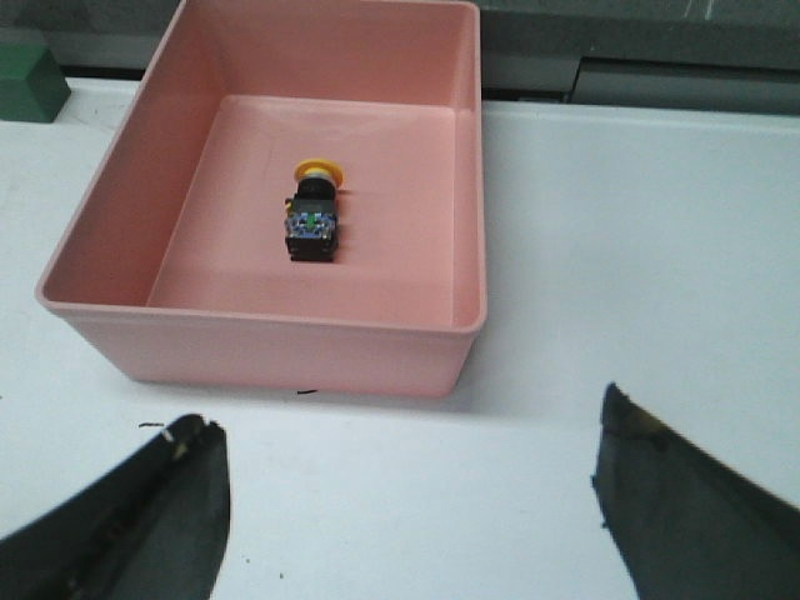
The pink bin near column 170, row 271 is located 0.383 m from the end effector's fingertips.
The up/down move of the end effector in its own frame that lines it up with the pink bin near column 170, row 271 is 0.080 m down.
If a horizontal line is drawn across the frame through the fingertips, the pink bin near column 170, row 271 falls above it.
